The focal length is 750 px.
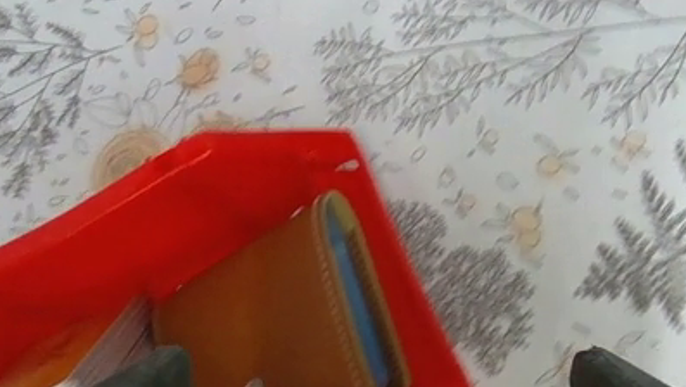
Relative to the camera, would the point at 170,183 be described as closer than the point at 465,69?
Yes

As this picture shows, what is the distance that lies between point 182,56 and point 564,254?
0.641 feet

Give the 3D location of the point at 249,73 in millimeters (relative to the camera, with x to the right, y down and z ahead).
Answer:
(-41, -53, 345)

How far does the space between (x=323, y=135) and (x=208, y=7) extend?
4.62 inches

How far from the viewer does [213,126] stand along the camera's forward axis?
1.125 feet

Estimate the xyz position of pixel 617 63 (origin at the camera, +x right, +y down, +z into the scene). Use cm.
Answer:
(11.0, -5.2, 30.0)

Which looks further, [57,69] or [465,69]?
[57,69]

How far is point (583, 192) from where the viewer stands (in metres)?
0.289

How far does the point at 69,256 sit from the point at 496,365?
0.528 feet

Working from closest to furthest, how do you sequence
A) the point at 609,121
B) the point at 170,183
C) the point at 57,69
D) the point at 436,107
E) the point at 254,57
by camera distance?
1. the point at 170,183
2. the point at 609,121
3. the point at 436,107
4. the point at 254,57
5. the point at 57,69

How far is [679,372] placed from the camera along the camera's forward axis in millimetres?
261

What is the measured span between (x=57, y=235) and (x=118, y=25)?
0.150 m

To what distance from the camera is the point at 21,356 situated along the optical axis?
11.41 inches

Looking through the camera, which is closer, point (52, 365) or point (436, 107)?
point (52, 365)

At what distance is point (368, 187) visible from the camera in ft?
0.915

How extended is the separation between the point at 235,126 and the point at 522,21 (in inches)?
5.17

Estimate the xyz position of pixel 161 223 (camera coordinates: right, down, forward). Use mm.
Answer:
(-64, 11, 269)

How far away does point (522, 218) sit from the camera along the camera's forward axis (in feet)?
0.961

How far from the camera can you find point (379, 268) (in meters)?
0.267

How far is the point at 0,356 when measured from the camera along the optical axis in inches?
11.25

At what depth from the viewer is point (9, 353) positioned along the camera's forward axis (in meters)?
0.289

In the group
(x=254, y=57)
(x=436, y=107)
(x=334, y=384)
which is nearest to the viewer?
(x=334, y=384)
